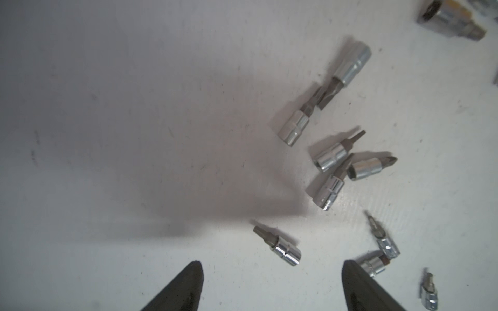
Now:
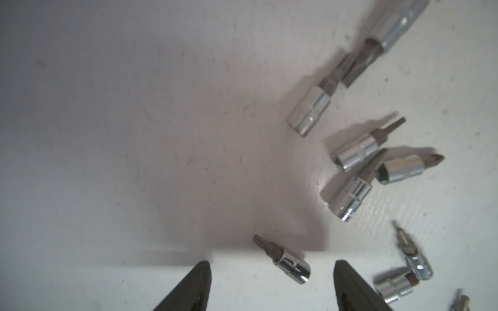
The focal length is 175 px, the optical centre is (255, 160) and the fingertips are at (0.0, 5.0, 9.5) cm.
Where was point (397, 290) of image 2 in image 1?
[373, 269]
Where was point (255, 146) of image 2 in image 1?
[254, 154]
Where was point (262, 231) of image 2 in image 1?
[260, 222]
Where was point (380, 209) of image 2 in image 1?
[354, 201]
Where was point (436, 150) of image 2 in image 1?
[391, 154]
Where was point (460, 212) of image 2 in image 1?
[416, 202]
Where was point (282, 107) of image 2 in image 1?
[274, 125]
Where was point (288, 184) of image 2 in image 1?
[280, 183]
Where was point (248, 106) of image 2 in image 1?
[249, 125]
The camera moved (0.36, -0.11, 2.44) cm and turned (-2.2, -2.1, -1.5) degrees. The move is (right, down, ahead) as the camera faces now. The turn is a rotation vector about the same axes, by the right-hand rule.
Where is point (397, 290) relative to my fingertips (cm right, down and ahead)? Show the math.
Same point in image 1: (373, 269)
Lens distortion: small
Without the rotation = (373, 269) rotated by (2.2, 2.1, 1.5) degrees = (377, 266)
Shift in y = 266 - 290 = -24 px
Pixels from centre = 266 - 160 = 106 px
Depth = (focal length × move down - pixels from centre × move ahead) / shift = (175 × (-0.11) - 106 × 2.44) / (-24) = (-19.25 - 258.64) / (-24) = -277.89 / (-24) = 11.6 cm
Right of the camera ≈ 9.5 cm
Down from the camera ≈ 8.1 cm
From the fingertips = (right, down, depth) - fingertips = (9.5, 8.1, 11.6) - (0.0, 5.0, 9.5) = (9.5, 3.1, 2.1) cm
Is that point where the fingertips would close? no
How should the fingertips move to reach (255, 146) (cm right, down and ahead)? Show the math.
Same point in image 1: (254, 154)
Lens distortion: small
Without the rotation = (254, 154) rotated by (2.2, 2.1, 1.5) degrees = (261, 147)
Shift in x = 261 - 255 = 6 px, too small to triangulate
Depth by eye ≈ 8.3 cm
Right of the camera = (x - centre x) × depth / focal length = (255 - 255) × 8.3 / 175 = 0.0 cm
Down from the camera = (y - centre y) × depth / focal length = (146 - 160) × 8.3 / 175 = -0.7 cm
From the fingertips = (right, down, depth) - fingertips = (0.0, -0.7, 8.3) - (0.0, 5.0, 9.5) = (0.0, -5.7, -1.2) cm
Is that point where the fingertips would close? no
